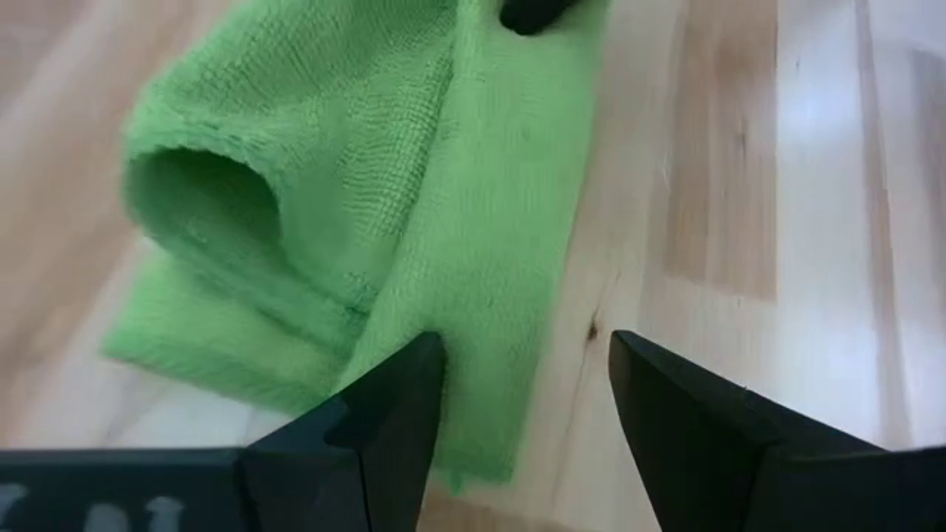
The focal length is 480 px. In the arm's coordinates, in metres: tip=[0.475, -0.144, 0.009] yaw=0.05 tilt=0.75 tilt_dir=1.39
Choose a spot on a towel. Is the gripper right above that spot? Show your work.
Towel: pixel (460, 340)
Where the gripper would land: (520, 355)
Offset right in the image: about -0.015 m
Offset up in the image: about 0.002 m
Image right, in the arm's axes = (cos(yaw), sin(yaw)) = (cos(0.05), sin(0.05)) = (0.999, 0.050)
Image up, in the arm's axes = (-sin(yaw), cos(yaw)) = (-0.050, 0.999)
Move = offset right * image right + offset up * image up = -0.015 * (0.999, 0.050) + 0.002 * (-0.050, 0.999) = (-0.015, 0.001) m
New position = tip + move = (0.475, -0.144) + (-0.015, 0.001) = (0.460, -0.143) m
Distance to move = sqrt((-0.015)^2 + 0.001^2) = 0.015 m
Lined up (within 0.02 m)? 0.015 < 0.02, so yes
